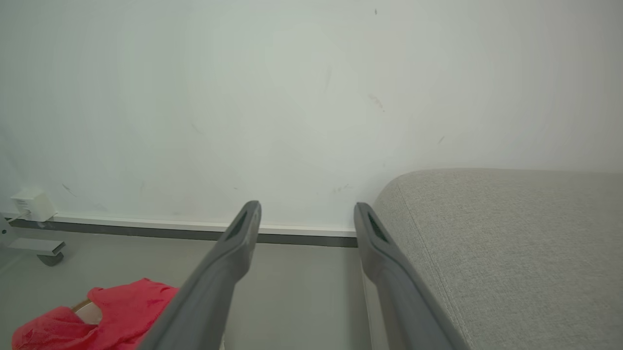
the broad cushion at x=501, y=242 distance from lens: 10in
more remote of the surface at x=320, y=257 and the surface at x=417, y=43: The surface at x=320, y=257
